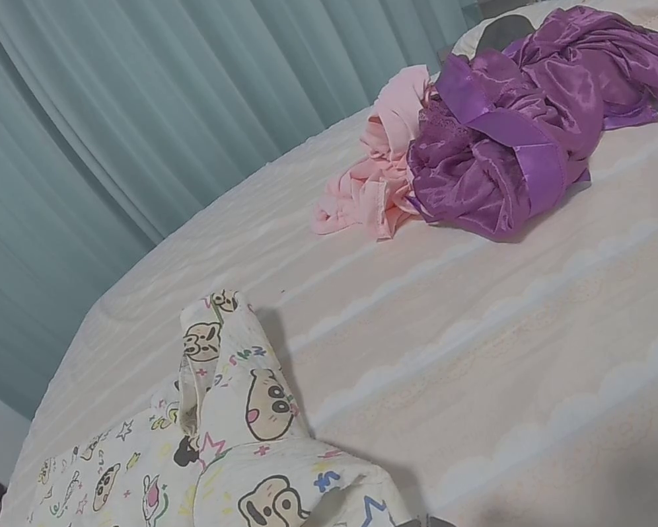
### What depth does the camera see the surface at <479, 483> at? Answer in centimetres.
11.4 cm

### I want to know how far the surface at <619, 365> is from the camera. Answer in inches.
4.5 in

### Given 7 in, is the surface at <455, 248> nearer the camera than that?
No

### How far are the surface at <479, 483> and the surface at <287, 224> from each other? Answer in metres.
0.442 m

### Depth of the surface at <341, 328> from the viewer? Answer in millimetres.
250 mm

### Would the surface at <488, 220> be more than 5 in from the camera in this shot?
Yes

